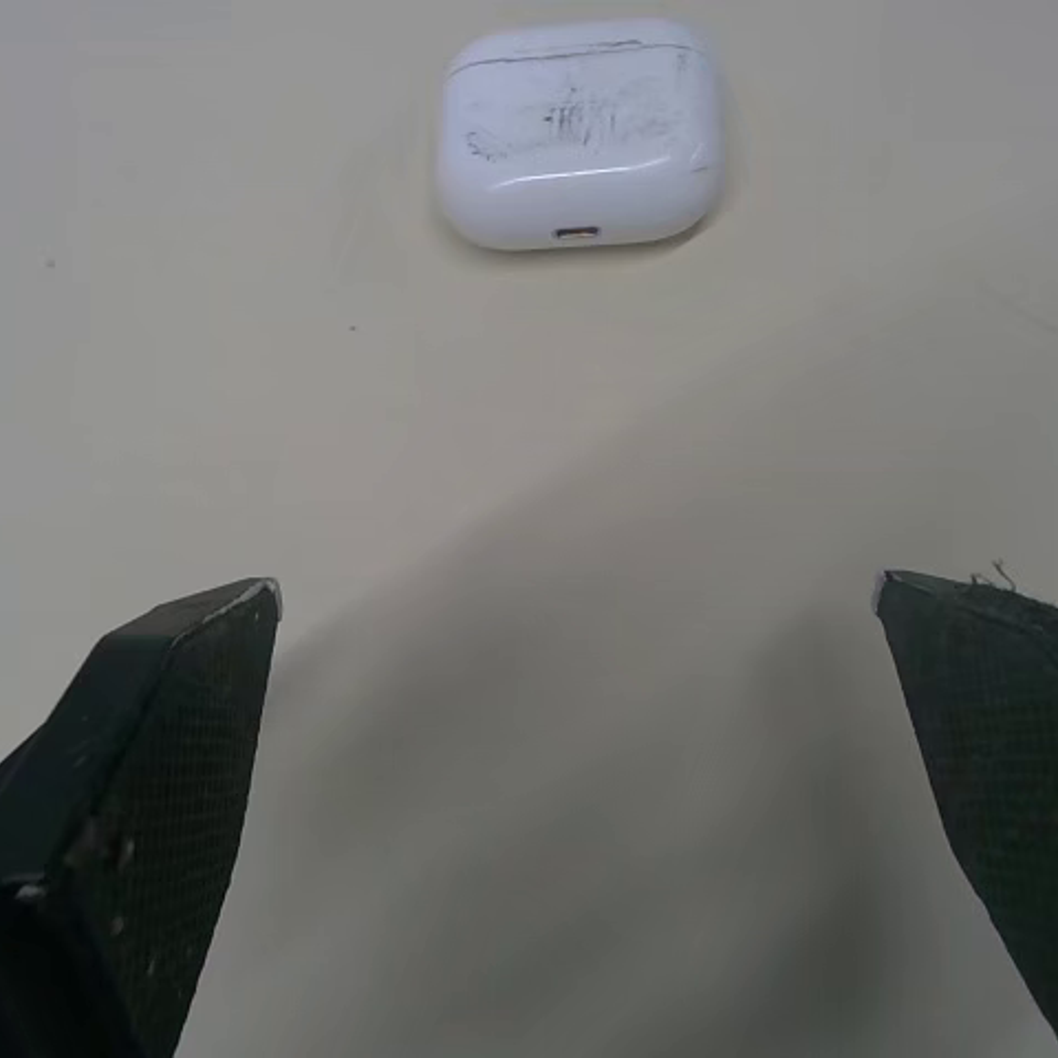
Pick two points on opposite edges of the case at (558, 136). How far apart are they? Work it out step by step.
Actual span ~ 4.8 cm
Endpoints: (436, 144), (725, 127)
Span in pixels = sqrt((725 - 436)**2 + (144 - 127)**2) = 289 px
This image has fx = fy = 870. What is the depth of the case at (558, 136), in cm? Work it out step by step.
Distance from the camera = focal length * actual span / span in pixels = 870 * 4.8 / 289 = 14.4 cm
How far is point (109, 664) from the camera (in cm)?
7.0
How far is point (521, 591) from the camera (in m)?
0.13
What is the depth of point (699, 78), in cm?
14.4
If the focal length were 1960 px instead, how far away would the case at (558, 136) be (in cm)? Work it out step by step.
Distance from the camera = focal length * actual span / span in pixels = 1960 * 4.8 / 289 = 32.6 cm
